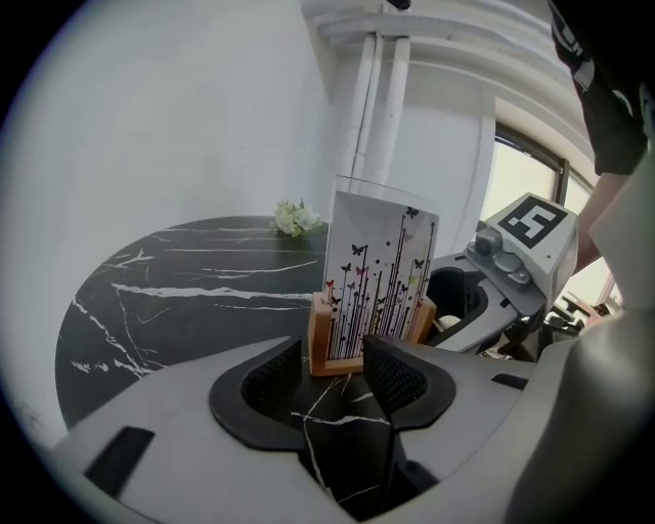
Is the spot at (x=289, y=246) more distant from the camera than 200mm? yes
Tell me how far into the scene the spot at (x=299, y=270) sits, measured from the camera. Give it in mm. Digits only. 256
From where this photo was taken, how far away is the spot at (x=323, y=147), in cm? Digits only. 90.6
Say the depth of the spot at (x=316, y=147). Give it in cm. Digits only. 90.5
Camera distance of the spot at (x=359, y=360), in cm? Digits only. 11.3
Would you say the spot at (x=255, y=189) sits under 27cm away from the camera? no
